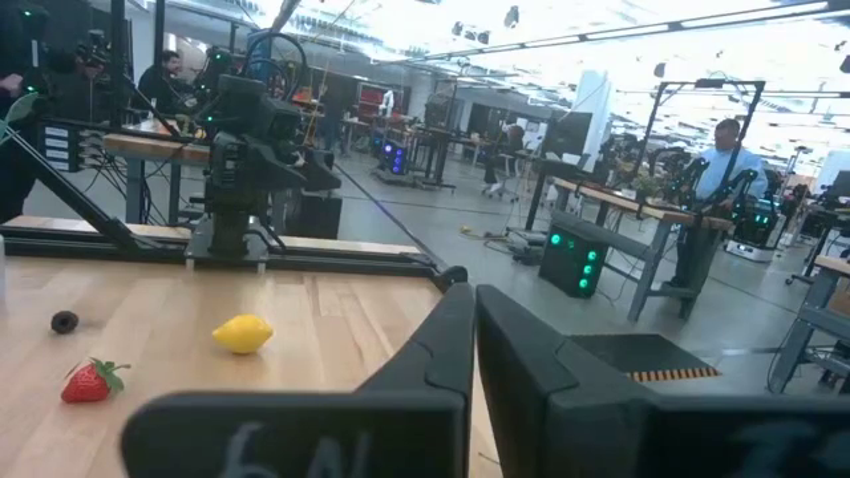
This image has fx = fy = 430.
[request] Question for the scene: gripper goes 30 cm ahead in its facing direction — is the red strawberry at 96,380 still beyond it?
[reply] No
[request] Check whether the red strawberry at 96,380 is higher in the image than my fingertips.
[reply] No
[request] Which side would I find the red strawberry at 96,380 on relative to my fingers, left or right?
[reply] left
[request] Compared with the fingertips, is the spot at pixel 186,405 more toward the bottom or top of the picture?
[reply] Bottom
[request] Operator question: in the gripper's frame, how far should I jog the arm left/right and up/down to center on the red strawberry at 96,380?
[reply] 30.0 cm left / 19.5 cm down
